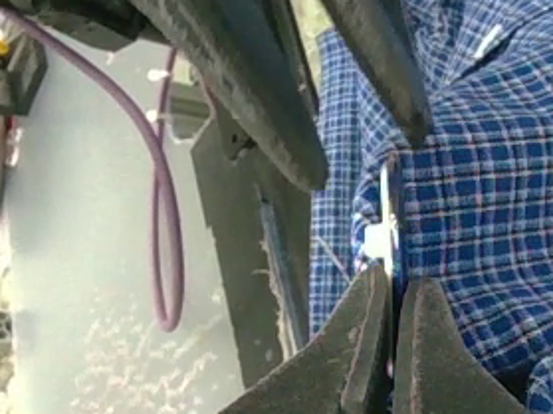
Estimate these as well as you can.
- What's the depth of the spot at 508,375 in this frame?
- That's 17.1 cm.
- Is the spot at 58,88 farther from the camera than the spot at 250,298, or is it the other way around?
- The spot at 58,88 is further.
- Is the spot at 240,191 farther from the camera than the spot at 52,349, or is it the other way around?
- It would be the spot at 52,349.
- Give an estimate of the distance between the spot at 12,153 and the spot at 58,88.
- About 13.6 cm, straight-line.
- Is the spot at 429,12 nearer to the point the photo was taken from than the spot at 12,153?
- yes
